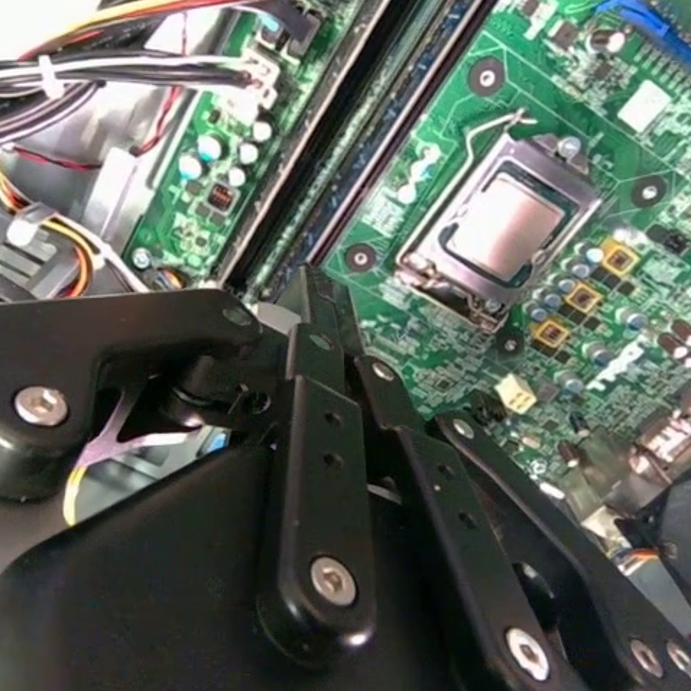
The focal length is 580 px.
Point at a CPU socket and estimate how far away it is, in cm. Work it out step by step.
Position in the image: (486, 243)
Opposite edges: (438, 300), (558, 157)
Apparent size = √((558 − 438)² + (300 − 157)²) = 187 px
Real size ≈ 6.5 cm
Distance from the camera = focal length × real size / apparent size = 580 × 6.5 / 187 = 20.2 cm
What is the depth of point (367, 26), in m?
0.173
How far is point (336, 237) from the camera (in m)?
0.215
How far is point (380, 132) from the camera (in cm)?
19.5
